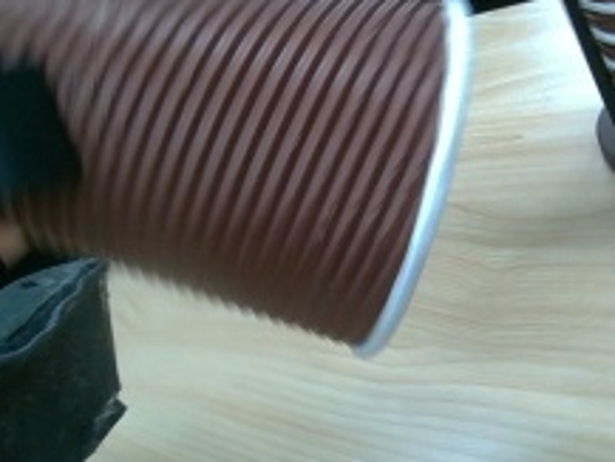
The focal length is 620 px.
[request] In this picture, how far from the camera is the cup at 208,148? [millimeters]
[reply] 113 millimeters.
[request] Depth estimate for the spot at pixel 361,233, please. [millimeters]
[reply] I'd estimate 114 millimeters.
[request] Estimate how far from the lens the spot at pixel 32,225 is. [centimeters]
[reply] Its depth is about 12.2 centimeters.
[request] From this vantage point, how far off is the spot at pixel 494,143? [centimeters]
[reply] Roughly 35.9 centimeters from the viewpoint.
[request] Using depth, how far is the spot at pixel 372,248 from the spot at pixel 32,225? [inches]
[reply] 2.6 inches
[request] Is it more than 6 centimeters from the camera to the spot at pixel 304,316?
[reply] yes
